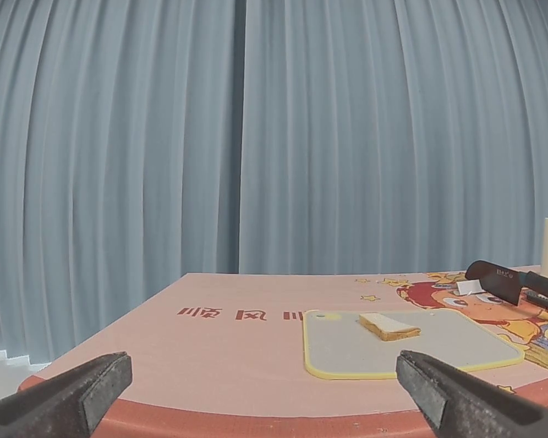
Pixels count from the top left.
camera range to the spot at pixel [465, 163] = 1.291 metres
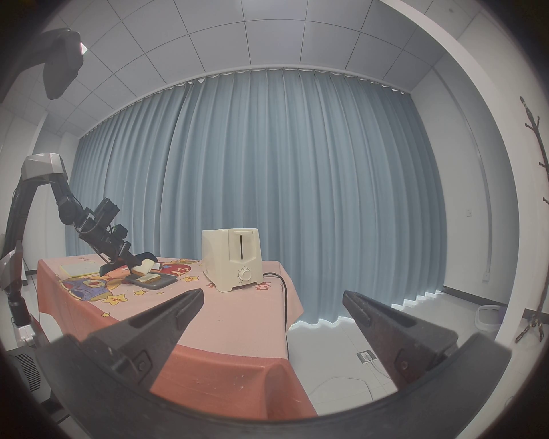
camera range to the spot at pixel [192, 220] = 1.283 metres
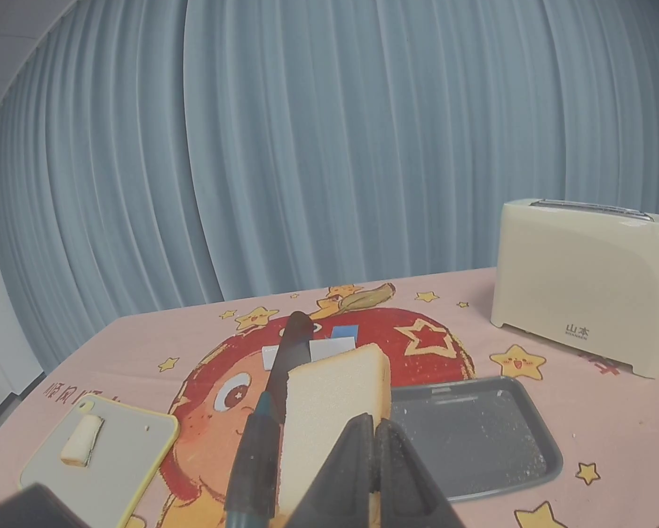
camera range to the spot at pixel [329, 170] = 0.925 metres
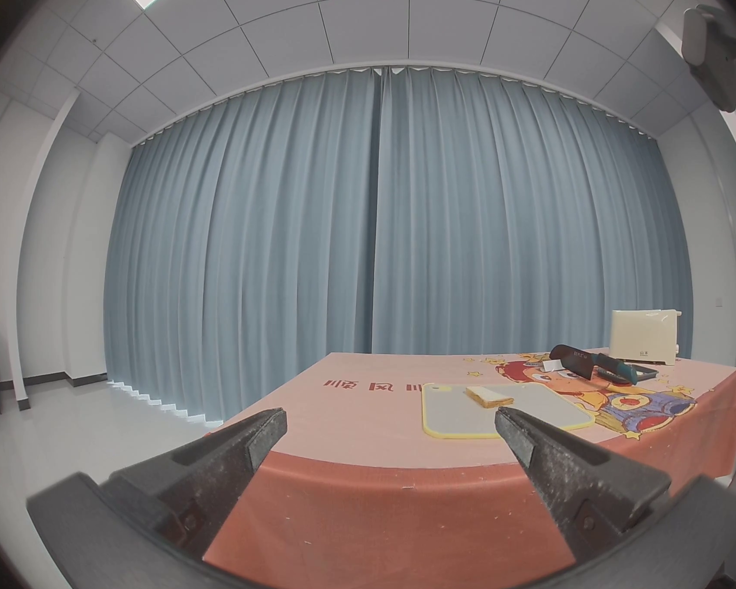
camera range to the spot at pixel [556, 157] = 1.176 metres
